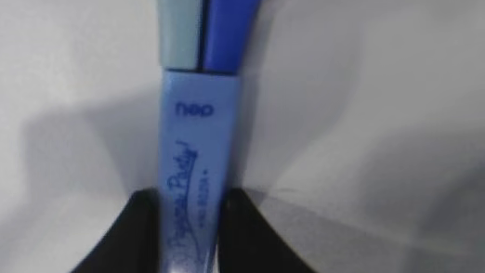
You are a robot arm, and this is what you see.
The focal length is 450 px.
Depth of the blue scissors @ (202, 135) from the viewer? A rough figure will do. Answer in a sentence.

I'd say 10 centimeters.

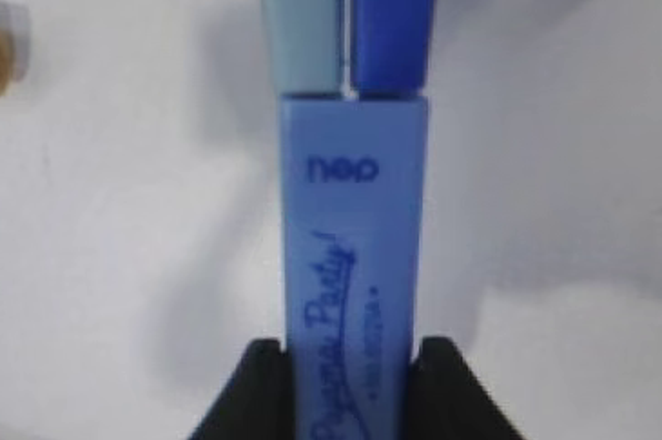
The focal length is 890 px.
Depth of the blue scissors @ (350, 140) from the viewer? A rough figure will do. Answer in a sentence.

I'd say 10 centimeters.

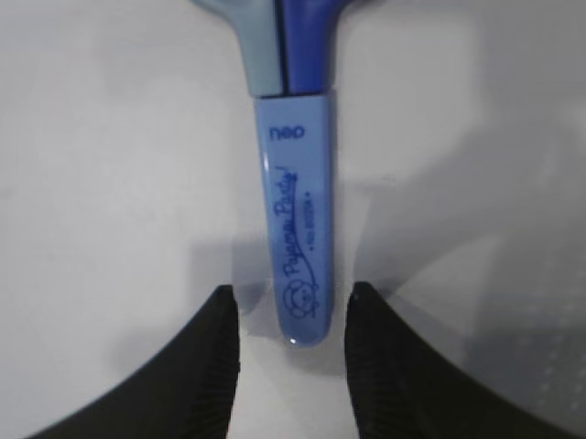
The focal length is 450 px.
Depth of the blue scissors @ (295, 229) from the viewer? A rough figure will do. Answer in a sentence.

I'd say 12 centimeters.

